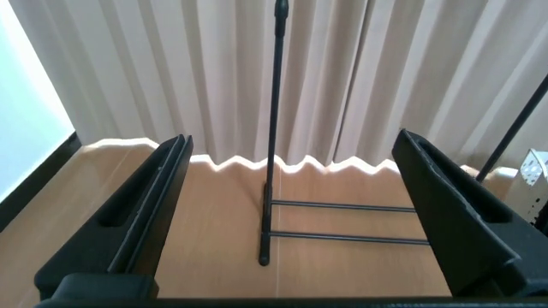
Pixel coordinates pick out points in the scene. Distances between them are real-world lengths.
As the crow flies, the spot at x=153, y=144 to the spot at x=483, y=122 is 1.60m.
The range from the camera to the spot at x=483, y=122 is 1.25m.
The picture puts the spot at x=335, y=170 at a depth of 1.44m.
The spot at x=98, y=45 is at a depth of 1.15m.
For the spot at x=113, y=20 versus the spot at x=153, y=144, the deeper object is the spot at x=153, y=144.
